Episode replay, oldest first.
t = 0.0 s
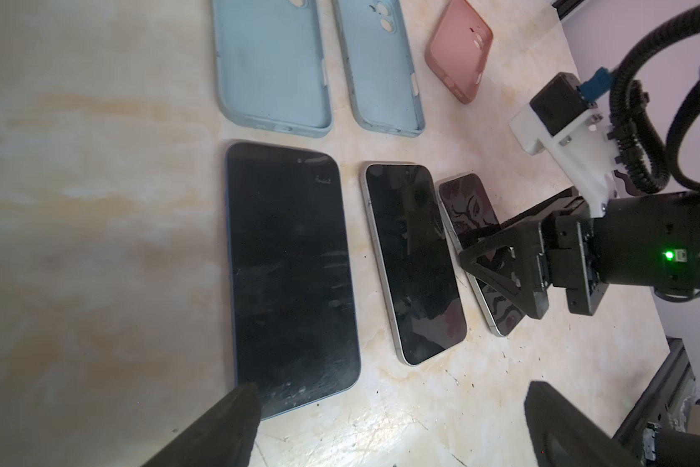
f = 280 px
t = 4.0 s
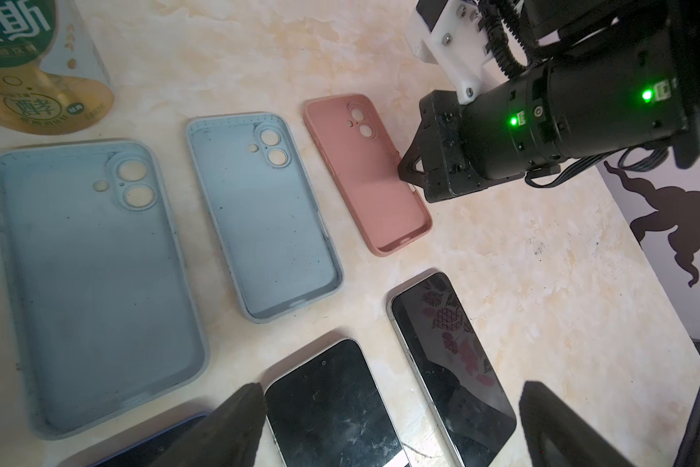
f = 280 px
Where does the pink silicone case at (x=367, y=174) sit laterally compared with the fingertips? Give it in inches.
0.8 inches to the left
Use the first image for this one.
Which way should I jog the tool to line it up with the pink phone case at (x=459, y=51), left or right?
Right
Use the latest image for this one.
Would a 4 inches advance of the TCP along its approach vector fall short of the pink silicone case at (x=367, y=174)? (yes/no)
Yes
